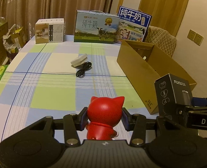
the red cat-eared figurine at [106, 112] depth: 122mm.
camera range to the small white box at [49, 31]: 548mm.
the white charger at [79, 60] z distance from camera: 434mm.
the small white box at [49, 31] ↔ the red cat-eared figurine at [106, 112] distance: 634mm.
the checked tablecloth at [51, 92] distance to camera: 345mm.
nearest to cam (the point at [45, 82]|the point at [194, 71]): The point at [45, 82].
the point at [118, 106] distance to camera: 131mm.
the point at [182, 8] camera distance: 658mm.
